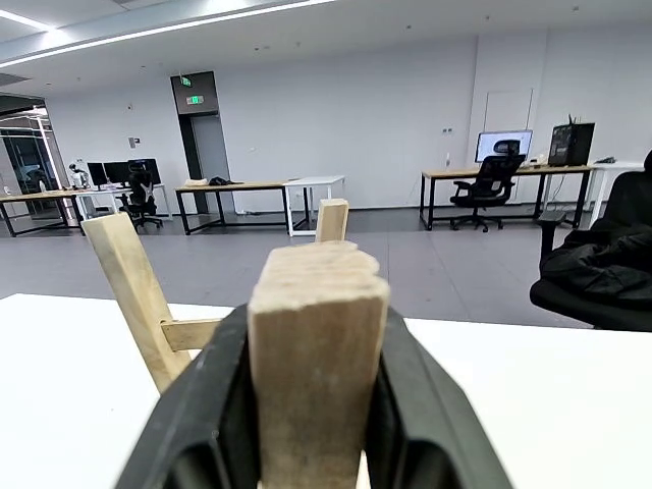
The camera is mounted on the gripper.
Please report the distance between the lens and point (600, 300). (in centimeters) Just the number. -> 90.4
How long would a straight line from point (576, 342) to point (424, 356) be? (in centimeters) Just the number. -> 43.2
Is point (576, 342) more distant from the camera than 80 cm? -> No.
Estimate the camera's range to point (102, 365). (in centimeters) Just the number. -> 41.0
